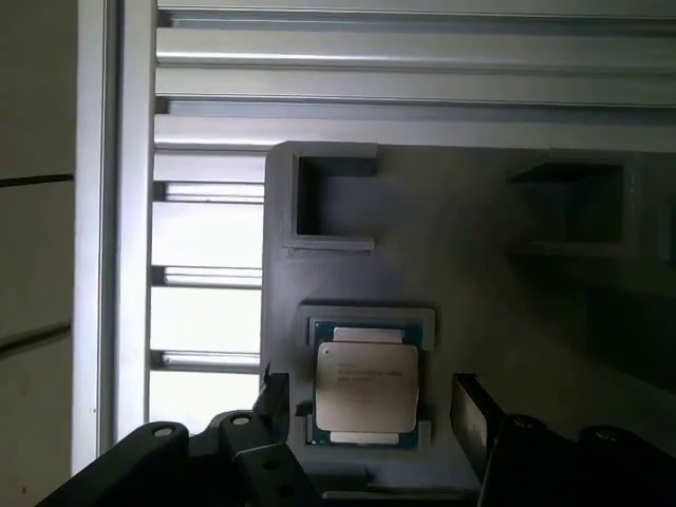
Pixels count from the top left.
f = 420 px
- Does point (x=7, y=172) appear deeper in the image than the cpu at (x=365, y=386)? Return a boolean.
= true
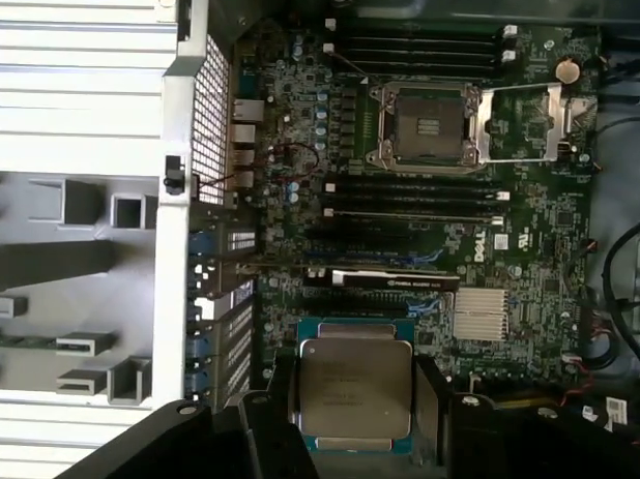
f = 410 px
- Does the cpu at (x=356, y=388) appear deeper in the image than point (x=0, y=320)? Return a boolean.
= false
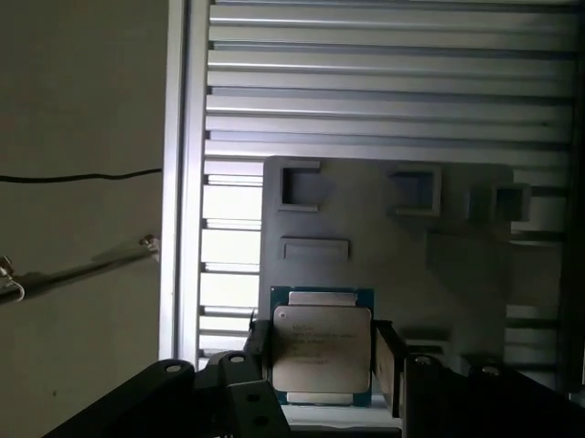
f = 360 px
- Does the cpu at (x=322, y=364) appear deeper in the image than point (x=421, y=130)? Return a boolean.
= false
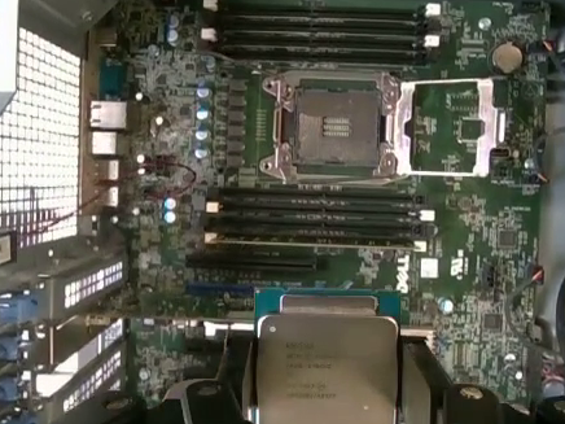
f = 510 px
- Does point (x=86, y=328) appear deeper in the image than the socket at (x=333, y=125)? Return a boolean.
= false
